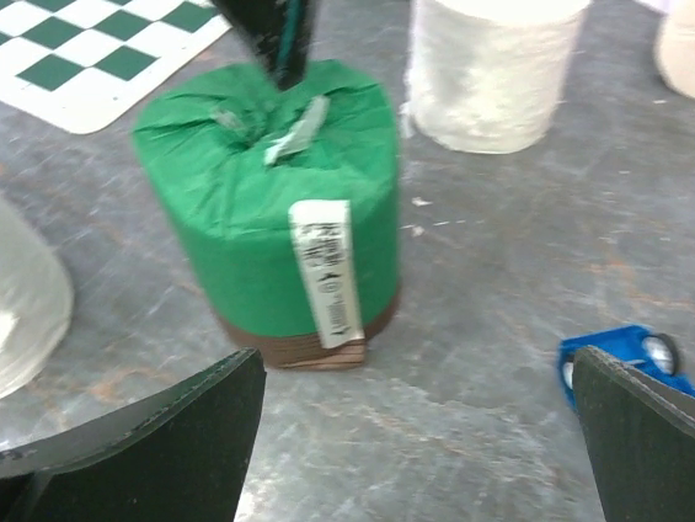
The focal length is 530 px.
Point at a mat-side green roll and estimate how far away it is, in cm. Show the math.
Position in the image: (209, 126)
Opposite edges: (163, 204), (396, 195)
Size in the image = √((396 - 163)² + (204 - 195)²) = 233 px
Real size ≈ 8.9 cm
Depth = focal length × real size / size in the image = 530 × 8.9 / 233 = 20.2 cm
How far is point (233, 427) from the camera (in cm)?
12.4
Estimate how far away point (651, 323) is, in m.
0.320
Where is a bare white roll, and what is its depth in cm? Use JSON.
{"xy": [492, 46], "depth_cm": 31.6}
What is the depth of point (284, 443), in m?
0.267
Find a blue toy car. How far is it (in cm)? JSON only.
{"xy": [645, 347], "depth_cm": 28.8}
